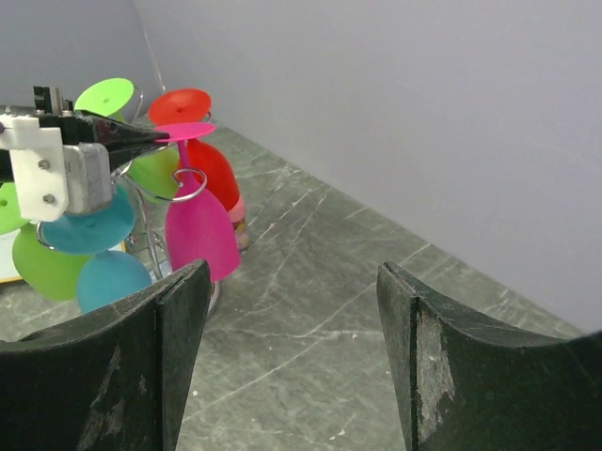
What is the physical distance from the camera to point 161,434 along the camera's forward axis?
0.320 feet

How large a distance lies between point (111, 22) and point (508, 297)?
1011 millimetres

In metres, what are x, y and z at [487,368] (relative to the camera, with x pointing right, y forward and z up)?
(0.032, 0.064, -0.026)

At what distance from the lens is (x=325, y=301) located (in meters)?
0.659

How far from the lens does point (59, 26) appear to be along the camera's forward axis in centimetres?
74.6

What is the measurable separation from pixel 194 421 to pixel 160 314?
0.531m

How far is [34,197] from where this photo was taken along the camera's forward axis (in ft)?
0.698

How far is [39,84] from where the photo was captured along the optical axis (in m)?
0.767

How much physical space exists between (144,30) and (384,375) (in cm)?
93.5

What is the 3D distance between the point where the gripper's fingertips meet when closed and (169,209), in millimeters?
302

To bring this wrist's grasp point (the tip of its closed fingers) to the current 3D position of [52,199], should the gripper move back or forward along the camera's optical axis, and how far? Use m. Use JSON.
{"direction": "forward", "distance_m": 0.064}

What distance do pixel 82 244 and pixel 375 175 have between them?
531 millimetres

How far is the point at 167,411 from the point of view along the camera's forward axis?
0.102 metres

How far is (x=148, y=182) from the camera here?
1.688ft

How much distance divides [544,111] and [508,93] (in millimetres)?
48

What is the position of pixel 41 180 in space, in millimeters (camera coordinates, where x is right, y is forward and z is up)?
(-152, 209, 24)

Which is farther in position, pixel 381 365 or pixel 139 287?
pixel 381 365

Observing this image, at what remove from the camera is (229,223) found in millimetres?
432

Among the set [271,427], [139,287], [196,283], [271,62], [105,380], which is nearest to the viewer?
[105,380]

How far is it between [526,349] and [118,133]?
0.327m

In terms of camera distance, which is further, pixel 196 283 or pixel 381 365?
pixel 381 365

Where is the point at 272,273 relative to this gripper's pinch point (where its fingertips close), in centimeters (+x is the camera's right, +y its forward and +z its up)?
(-6.4, 54.1, -7.8)

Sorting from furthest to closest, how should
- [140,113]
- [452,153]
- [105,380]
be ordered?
[140,113]
[452,153]
[105,380]

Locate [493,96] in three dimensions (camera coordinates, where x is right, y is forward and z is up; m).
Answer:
(0.246, 0.486, 0.168)

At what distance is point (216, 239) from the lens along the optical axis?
1.353ft

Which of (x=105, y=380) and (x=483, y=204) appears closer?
(x=105, y=380)

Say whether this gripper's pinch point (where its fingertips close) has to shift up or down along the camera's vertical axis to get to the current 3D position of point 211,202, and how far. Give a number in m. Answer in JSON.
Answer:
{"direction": "up", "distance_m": 0.039}
